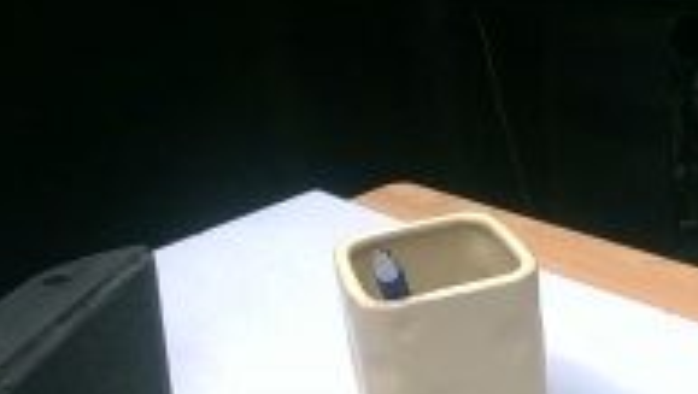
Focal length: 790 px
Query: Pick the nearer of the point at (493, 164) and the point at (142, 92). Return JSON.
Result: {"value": "point at (142, 92)"}
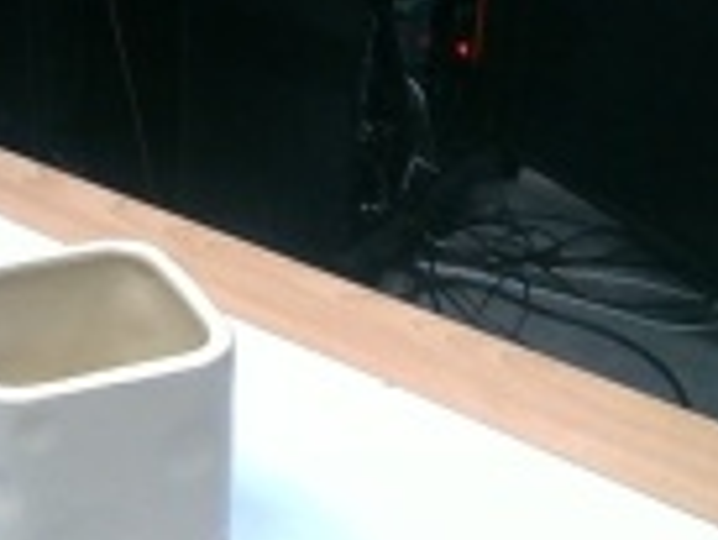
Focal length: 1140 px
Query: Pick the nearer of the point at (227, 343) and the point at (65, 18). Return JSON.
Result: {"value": "point at (227, 343)"}
